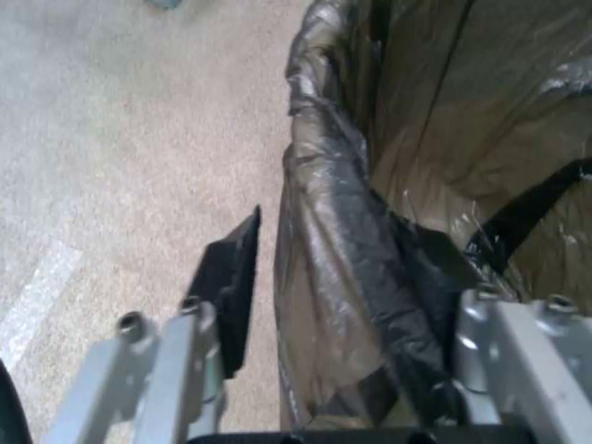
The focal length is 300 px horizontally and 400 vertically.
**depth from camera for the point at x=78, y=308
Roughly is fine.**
Somewhere near 13 in.

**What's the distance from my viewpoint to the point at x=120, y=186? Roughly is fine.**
It's 15 in away.

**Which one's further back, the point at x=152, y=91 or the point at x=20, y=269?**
the point at x=152, y=91

